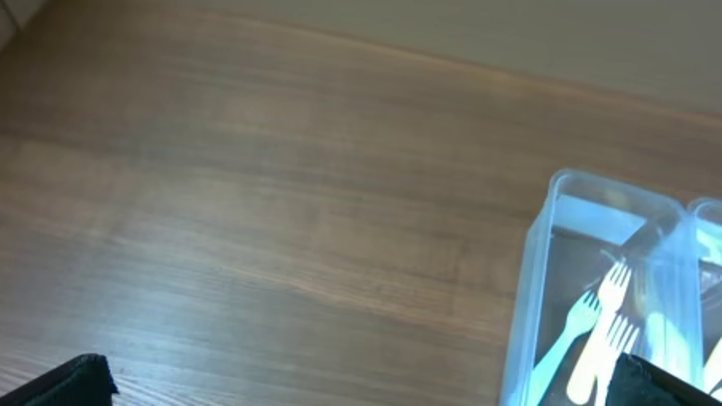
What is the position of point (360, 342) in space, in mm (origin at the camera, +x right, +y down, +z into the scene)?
(-1, 136, 507)

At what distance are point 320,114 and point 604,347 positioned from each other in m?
0.41

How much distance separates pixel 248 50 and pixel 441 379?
0.49 m

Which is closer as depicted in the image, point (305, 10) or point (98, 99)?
point (98, 99)

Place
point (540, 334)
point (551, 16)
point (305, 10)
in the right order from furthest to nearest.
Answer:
point (305, 10), point (551, 16), point (540, 334)

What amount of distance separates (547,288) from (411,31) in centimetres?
37.2

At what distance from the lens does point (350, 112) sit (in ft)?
2.16

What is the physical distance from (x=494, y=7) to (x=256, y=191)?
0.36m

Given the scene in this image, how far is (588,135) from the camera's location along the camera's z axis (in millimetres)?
662

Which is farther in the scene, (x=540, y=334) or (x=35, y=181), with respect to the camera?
(x=35, y=181)

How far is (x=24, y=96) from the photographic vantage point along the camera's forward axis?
641 millimetres

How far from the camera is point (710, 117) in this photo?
69.0 cm

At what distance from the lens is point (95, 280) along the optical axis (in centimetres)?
52.4

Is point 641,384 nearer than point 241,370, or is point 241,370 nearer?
point 641,384

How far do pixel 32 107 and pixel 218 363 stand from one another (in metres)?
0.41

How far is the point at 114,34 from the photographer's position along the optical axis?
706mm

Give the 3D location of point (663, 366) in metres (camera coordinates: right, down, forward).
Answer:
(0.294, 0.159, 0.499)

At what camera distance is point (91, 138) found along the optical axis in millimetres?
614

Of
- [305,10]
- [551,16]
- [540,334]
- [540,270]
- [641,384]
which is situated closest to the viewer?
[641,384]

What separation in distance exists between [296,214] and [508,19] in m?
0.36

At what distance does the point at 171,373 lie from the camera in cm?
48.2

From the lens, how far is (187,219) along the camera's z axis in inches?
22.28

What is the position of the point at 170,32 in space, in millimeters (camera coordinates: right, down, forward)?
(-264, -235, 713)
